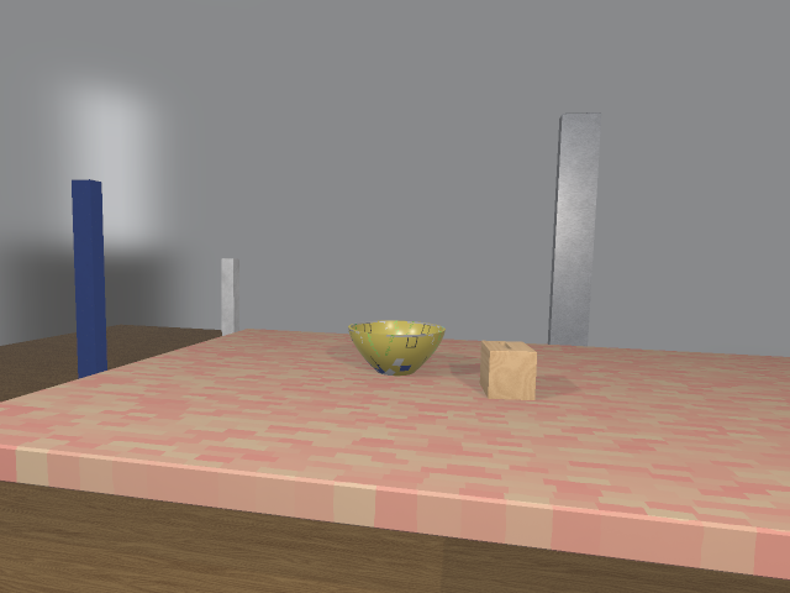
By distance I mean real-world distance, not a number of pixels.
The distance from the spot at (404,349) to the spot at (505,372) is 0.124 m.
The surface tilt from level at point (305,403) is 0°.
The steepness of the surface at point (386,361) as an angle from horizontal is 51°.
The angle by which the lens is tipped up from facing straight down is 85°.
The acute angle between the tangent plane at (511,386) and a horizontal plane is 90°.
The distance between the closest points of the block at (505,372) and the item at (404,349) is 0.052 m.
